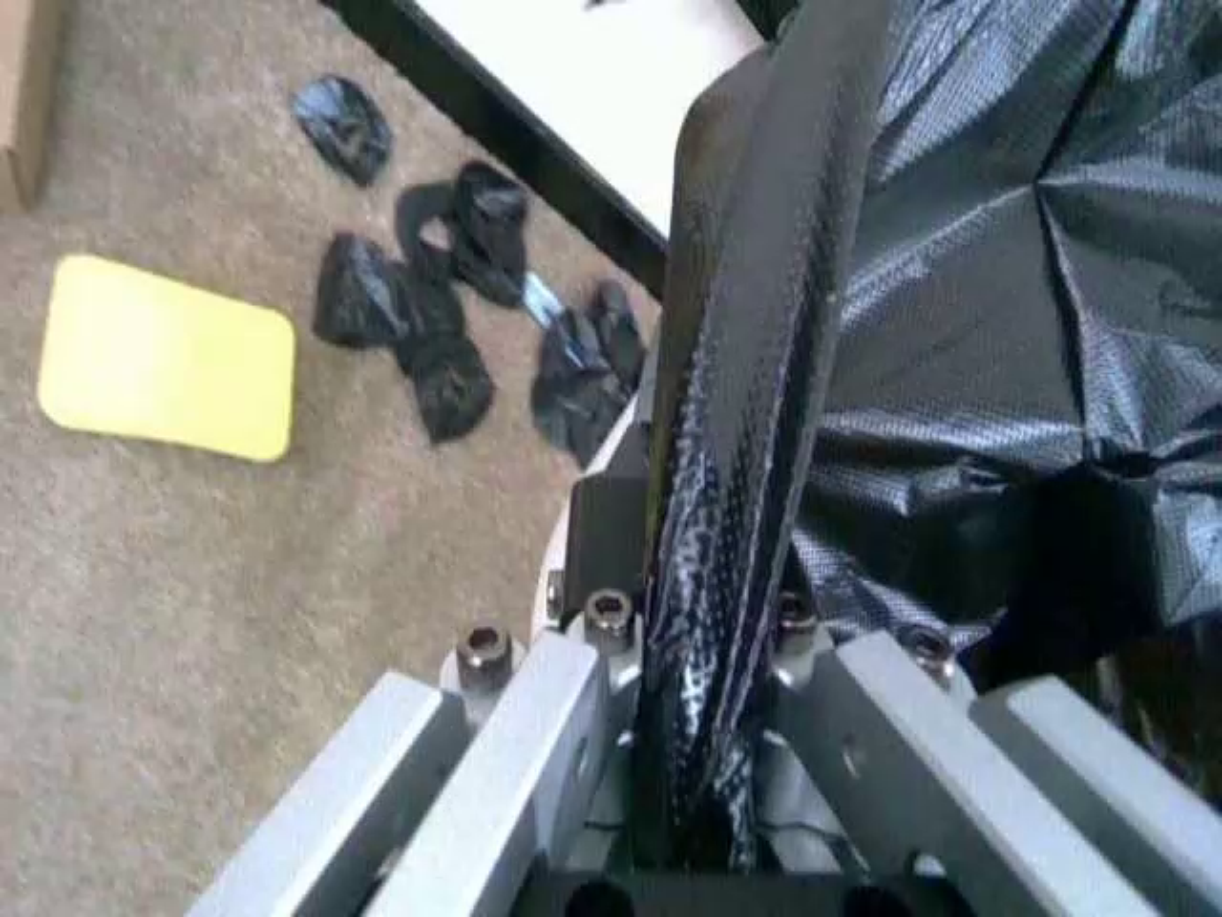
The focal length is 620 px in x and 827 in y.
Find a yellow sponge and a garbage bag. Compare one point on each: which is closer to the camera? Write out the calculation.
Yellow sponge: at (149, 358), depth ≈ 33.2 cm
Garbage bag: at (337, 115), depth ≈ 43.6 cm
Comparison: 33.2 < 43.6
Closer: yellow sponge
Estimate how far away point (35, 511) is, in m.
0.313
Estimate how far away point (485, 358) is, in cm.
48.5
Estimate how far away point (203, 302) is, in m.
0.349
